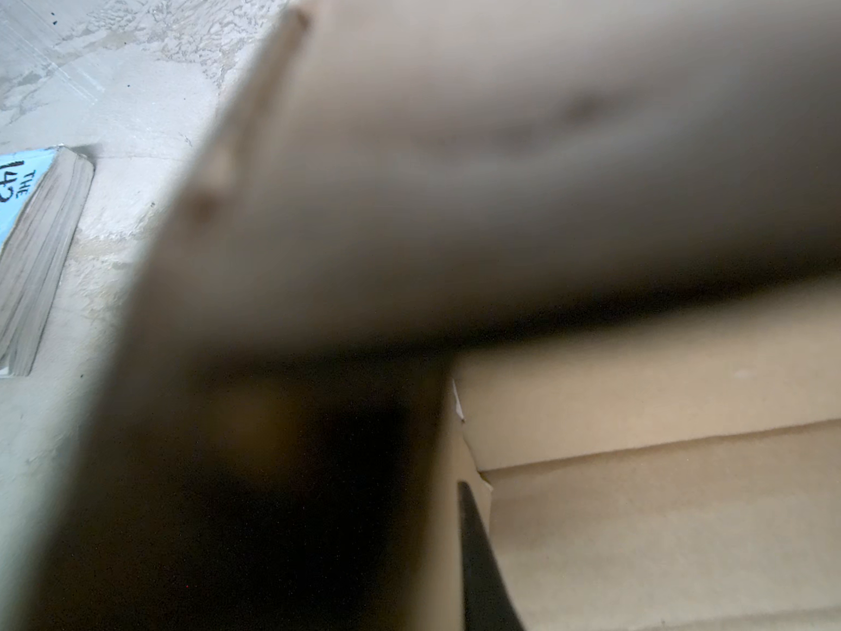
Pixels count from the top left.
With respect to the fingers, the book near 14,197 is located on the left.
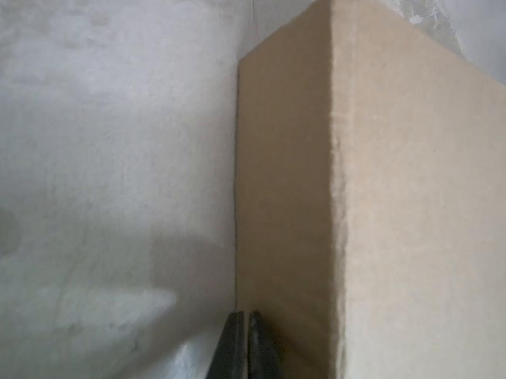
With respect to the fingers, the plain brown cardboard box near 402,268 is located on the right.
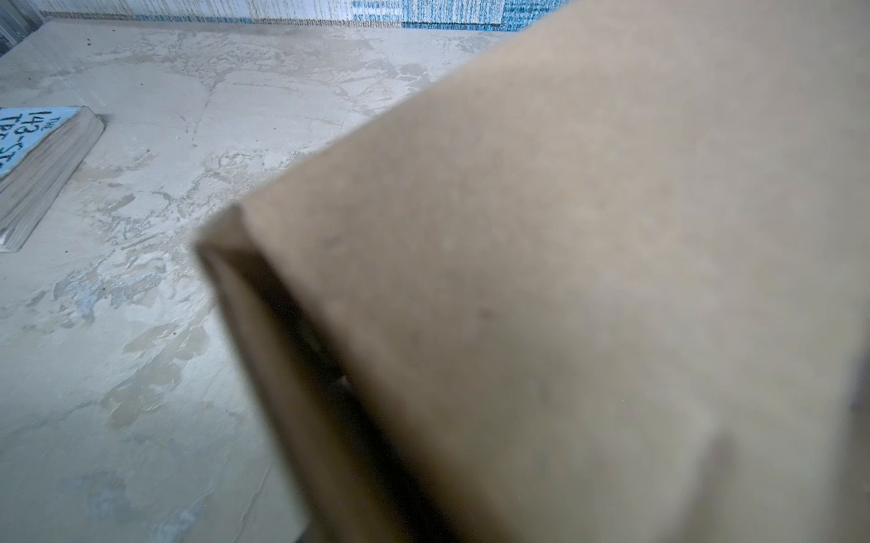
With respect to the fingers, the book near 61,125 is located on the left.
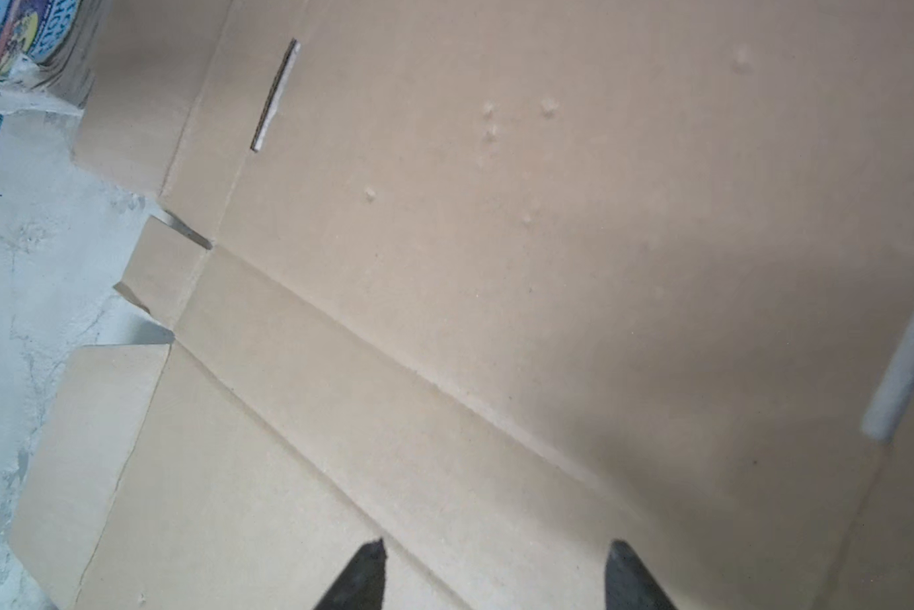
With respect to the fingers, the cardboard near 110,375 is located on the left.
